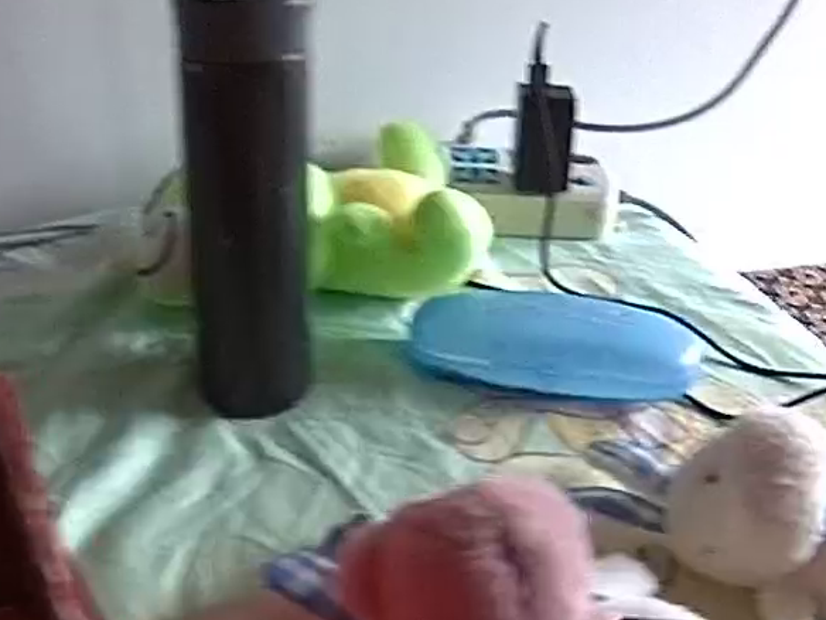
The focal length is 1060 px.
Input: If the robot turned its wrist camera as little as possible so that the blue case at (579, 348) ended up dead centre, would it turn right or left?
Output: right
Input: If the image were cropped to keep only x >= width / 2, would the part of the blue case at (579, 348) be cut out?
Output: no
